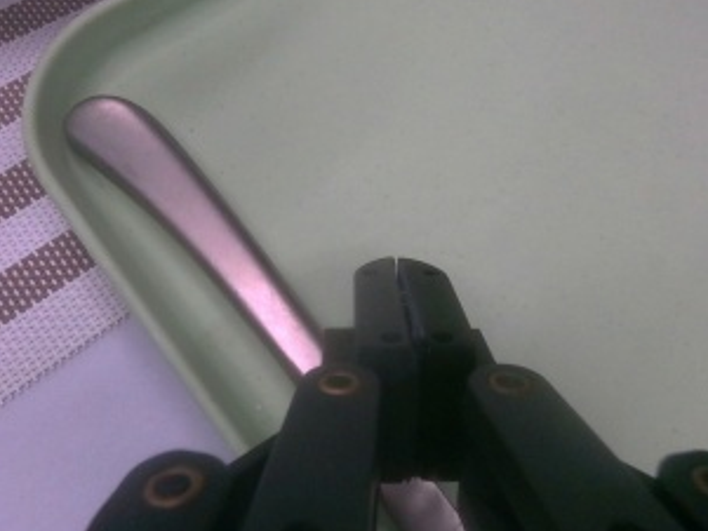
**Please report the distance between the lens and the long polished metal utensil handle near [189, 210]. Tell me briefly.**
I'd say 4.6 inches.

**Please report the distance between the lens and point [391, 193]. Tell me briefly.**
I'd say 4.9 inches.

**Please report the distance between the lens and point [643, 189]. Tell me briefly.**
I'd say 5.1 inches.

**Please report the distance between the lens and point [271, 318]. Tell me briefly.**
I'd say 4.4 inches.

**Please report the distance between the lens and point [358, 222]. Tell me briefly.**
I'd say 4.8 inches.

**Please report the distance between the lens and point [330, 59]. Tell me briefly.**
I'd say 5.3 inches.

